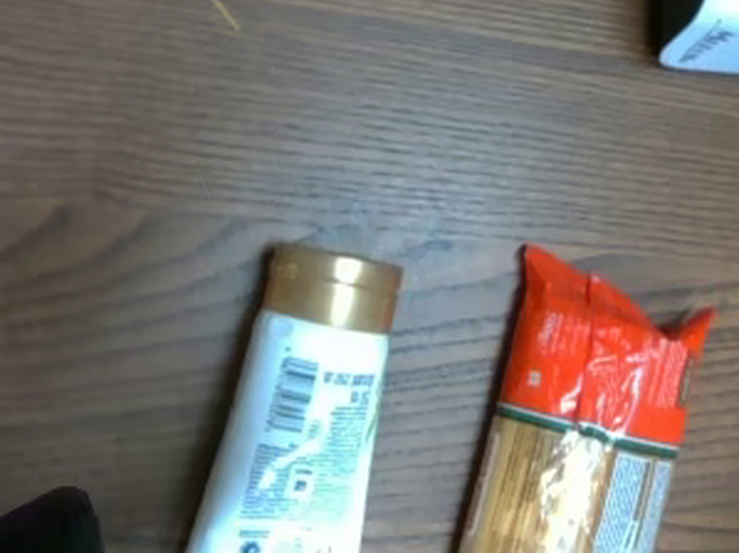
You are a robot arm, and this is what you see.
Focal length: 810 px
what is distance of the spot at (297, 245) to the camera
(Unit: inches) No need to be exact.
12 inches
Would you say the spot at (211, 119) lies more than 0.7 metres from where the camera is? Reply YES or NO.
NO
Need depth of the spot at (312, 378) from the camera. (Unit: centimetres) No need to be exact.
29 centimetres
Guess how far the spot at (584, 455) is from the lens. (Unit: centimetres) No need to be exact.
31 centimetres
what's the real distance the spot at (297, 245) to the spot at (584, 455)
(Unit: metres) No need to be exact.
0.14 metres
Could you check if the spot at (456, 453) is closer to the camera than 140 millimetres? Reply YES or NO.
NO
